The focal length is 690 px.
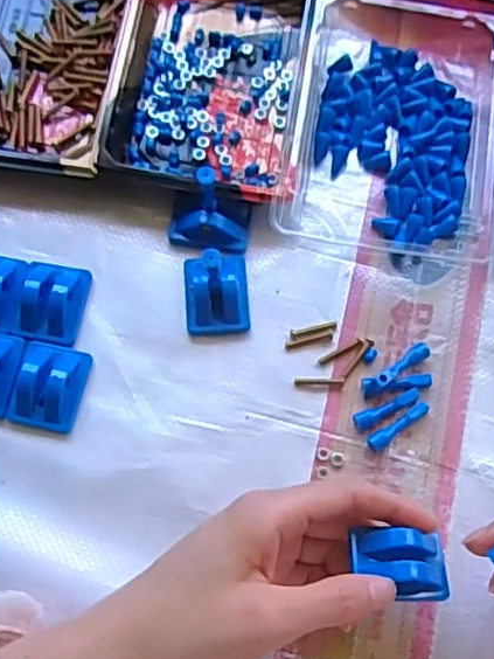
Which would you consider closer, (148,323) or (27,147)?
(148,323)

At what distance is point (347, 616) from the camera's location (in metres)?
0.260

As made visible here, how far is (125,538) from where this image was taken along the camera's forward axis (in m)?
0.338

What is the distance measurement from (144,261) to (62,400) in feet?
0.308

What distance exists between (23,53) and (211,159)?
134 mm

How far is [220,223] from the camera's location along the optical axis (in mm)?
400

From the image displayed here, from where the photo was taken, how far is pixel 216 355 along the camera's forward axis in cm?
38.0

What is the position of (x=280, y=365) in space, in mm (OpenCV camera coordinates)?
(19, 20, 374)

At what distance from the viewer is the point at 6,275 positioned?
391 millimetres

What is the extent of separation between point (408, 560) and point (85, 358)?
0.199m

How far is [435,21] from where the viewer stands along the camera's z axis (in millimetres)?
466

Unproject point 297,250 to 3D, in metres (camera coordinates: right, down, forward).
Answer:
(0.029, -0.043, 0.405)

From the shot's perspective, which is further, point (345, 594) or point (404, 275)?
point (404, 275)

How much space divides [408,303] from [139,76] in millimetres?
208

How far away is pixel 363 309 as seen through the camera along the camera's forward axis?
38.7 centimetres

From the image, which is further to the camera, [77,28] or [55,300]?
[77,28]

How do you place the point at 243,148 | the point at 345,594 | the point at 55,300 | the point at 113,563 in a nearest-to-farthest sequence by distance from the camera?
the point at 345,594 → the point at 113,563 → the point at 55,300 → the point at 243,148

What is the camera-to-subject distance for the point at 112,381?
375 mm

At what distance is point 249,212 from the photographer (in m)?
0.408

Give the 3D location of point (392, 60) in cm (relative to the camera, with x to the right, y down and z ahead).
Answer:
(9.0, -16.1, 44.7)

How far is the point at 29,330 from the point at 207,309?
9.5 centimetres

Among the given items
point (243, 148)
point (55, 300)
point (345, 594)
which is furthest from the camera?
point (243, 148)

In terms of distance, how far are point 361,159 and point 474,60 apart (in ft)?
0.331
